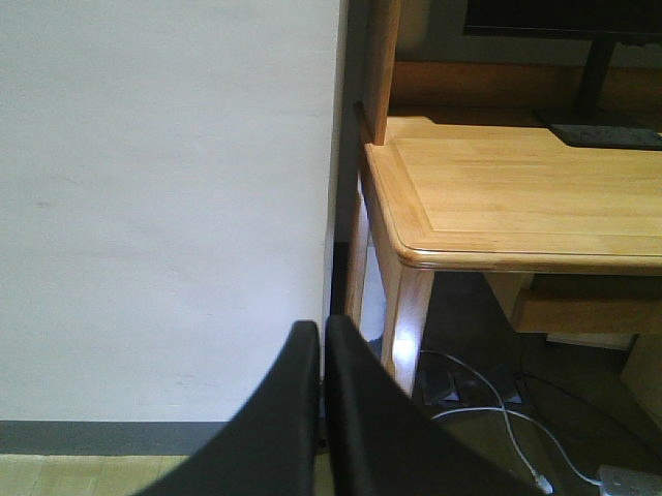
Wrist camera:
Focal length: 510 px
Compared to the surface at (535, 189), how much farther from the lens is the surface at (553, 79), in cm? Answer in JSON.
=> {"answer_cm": 29.3}
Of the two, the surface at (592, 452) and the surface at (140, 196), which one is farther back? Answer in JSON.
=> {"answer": "surface at (592, 452)"}
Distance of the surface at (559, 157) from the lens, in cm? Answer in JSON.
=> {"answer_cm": 75.8}
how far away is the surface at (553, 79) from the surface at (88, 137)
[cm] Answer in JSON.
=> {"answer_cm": 81.4}
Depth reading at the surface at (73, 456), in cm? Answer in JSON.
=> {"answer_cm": 110.7}
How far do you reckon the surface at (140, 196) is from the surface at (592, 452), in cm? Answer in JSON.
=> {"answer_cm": 115.6}
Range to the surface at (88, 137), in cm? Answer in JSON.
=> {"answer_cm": 74.9}
